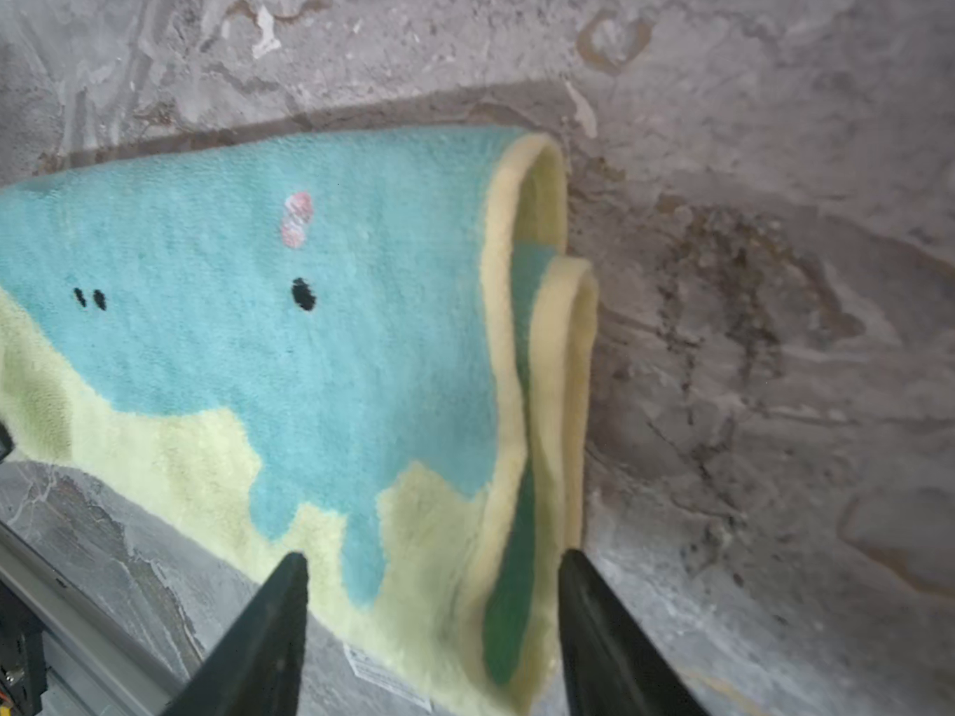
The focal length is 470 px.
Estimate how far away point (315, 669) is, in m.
0.17
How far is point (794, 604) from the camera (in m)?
0.09
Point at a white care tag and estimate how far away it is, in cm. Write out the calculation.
Pixel: (368, 675)
Edges: (344, 652), (416, 705)
Size in pixels = sqrt((416 - 344)^2 + (705 - 652)^2) = 89 px
Real size: about 2.9 cm
Distance from the camera = focal length * real size / size in pixels = 470 * 2.9 / 89 = 15.3 cm
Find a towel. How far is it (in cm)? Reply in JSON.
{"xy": [289, 328], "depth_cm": 12.8}
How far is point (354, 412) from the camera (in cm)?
12.1
